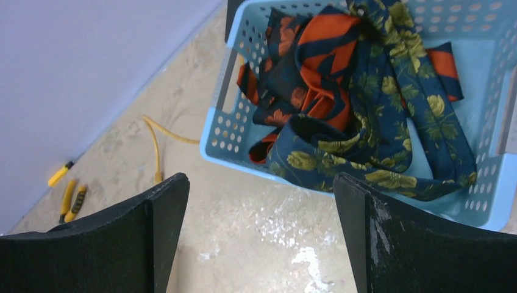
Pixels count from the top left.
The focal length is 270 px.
Is the blue basket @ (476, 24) left or right of the gripper, and by how much? Use a full sentence.
The lateral shift required before the jaws line up with the blue basket is 212 millimetres to the right.

Forward distance along the gripper's pointing direction, fingertips to the blue basket? Use a full sentence.
Projected onto the approach axis, the distance from the fingertips to the blue basket comes to 177 millimetres.

